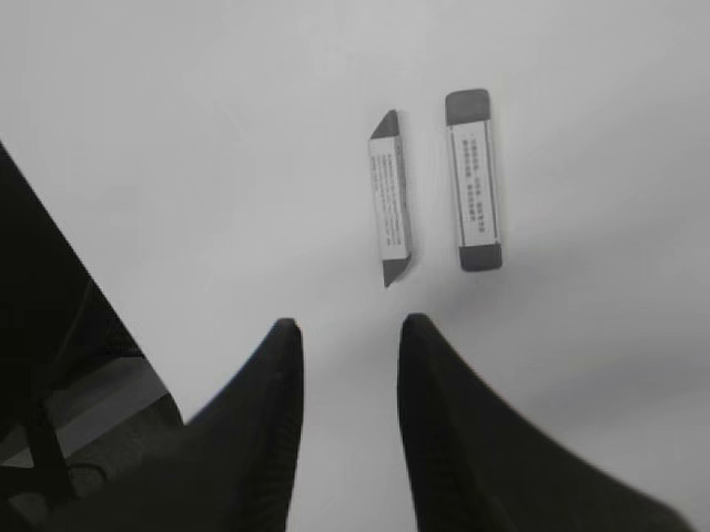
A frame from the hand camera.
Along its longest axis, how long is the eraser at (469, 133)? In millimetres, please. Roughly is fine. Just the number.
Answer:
66
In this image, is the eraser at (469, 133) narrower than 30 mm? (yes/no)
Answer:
Yes.
